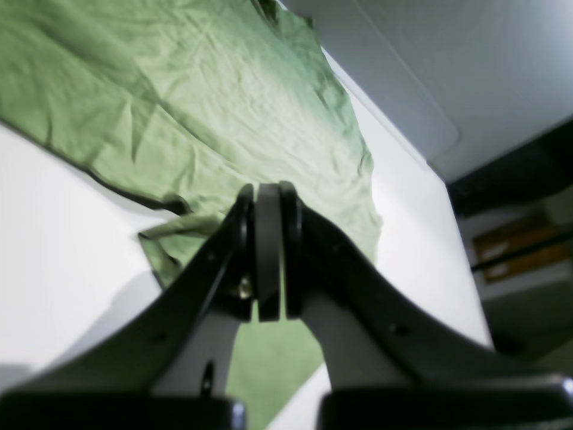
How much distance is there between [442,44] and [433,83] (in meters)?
0.080

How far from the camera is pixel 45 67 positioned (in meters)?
0.199

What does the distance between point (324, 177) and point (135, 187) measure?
24.5 cm

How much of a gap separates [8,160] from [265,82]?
290mm

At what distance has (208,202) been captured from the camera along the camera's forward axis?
0.237m

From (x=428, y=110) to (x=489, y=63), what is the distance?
137 millimetres

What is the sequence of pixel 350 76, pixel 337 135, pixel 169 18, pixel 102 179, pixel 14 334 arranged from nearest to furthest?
pixel 14 334 → pixel 102 179 → pixel 169 18 → pixel 337 135 → pixel 350 76

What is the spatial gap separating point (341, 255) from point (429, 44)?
0.715 meters

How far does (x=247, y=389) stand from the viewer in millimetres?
210

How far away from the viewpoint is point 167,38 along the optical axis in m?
0.290

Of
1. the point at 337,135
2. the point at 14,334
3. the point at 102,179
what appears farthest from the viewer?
the point at 337,135

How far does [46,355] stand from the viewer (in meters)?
0.143

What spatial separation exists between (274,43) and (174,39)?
0.196 m

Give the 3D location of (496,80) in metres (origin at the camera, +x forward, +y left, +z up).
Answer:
(0.686, -0.432, 0.277)

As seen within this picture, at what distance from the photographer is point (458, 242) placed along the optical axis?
799mm

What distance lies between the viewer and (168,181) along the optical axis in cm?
22.6

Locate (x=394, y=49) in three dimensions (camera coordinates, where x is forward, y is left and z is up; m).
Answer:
(0.660, -0.215, 0.331)

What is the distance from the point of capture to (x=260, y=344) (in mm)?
234

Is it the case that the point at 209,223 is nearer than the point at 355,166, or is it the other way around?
the point at 209,223

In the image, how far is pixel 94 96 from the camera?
0.213 meters

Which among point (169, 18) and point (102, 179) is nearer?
point (102, 179)

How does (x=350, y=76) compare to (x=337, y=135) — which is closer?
(x=337, y=135)

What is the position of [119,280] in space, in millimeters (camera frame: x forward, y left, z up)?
(180, 94, -37)
